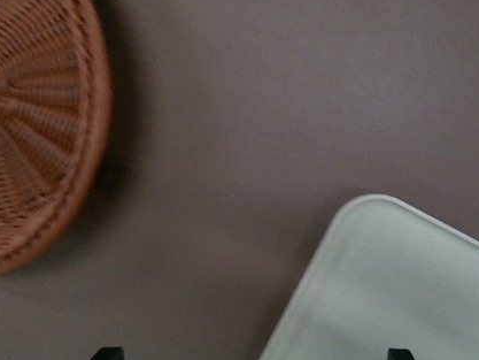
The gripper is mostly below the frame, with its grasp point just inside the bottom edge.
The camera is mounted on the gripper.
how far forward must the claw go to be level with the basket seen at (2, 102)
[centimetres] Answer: 21.7
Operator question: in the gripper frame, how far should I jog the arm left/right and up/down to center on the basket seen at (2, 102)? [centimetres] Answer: left 22.2 / up 10.6
